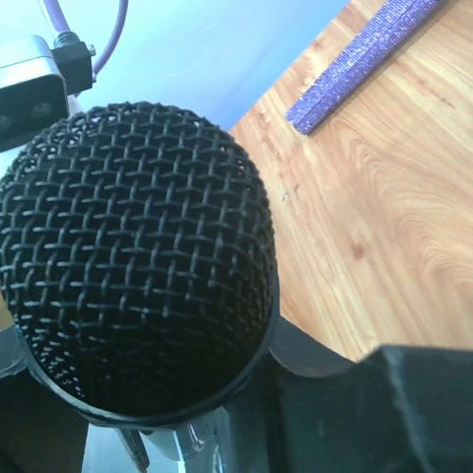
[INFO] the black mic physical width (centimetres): 5.1
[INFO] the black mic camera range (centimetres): 7.3
